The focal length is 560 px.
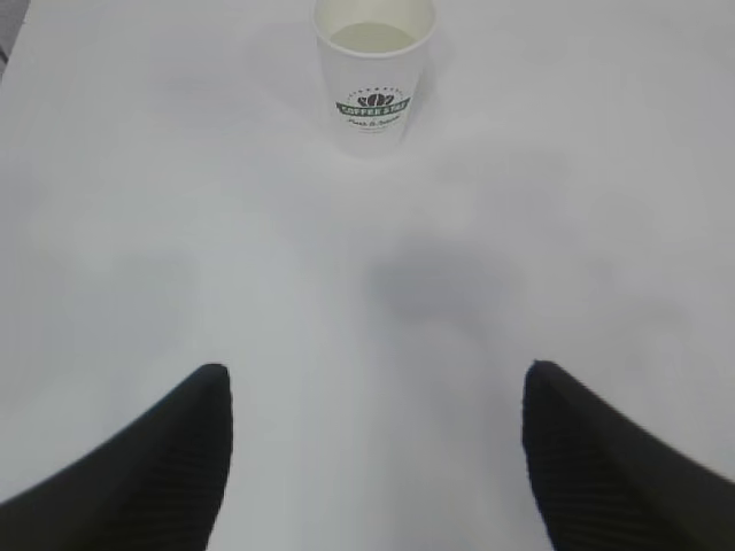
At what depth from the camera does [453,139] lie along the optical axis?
0.394 metres

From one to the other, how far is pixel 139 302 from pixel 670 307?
11.95 inches

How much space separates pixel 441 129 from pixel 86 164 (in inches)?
9.40

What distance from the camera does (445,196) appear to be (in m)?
0.366

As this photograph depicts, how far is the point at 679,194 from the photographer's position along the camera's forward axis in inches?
14.79

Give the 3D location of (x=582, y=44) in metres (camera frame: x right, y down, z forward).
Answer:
(0.171, -0.175, 0.461)

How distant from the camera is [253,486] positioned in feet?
0.885

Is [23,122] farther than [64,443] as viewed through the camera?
Yes

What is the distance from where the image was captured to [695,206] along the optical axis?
371mm

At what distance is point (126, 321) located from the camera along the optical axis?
12.31 inches

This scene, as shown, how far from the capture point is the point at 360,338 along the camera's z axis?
0.311 metres

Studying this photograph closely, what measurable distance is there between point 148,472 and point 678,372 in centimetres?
30.4

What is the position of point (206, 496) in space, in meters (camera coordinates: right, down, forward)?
(-0.028, 0.040, 0.096)

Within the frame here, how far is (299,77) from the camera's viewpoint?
0.423 meters

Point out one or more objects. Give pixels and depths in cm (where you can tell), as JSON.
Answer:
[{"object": "paper cup", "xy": [376, 71], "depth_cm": 31.2}, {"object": "little clear water", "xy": [376, 38]}, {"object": "bare white bench", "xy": [173, 230], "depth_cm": 34.6}]

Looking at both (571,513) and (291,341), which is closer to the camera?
(571,513)

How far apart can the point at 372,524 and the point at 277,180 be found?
0.214 metres
